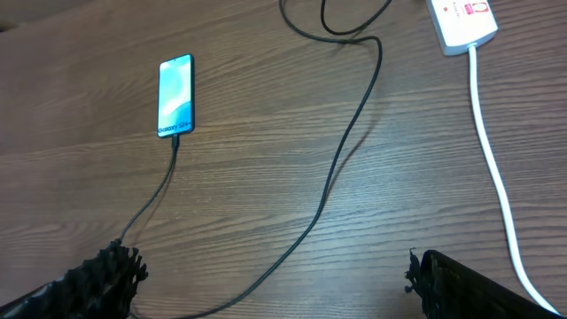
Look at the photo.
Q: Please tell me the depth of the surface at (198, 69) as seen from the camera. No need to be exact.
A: The surface at (198, 69) is at a depth of 54 centimeters.
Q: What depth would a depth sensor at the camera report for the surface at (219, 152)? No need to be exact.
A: From the lens, the surface at (219, 152) is about 48 centimeters away.
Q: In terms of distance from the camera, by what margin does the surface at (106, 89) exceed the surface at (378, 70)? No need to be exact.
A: The additional distance from the camera to the surface at (106, 89), beyond the surface at (378, 70), is 18 centimeters.
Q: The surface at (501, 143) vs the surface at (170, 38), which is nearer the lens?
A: Comparing the surface at (501, 143) and the surface at (170, 38), the smaller distance from the camera belongs to the surface at (501, 143).
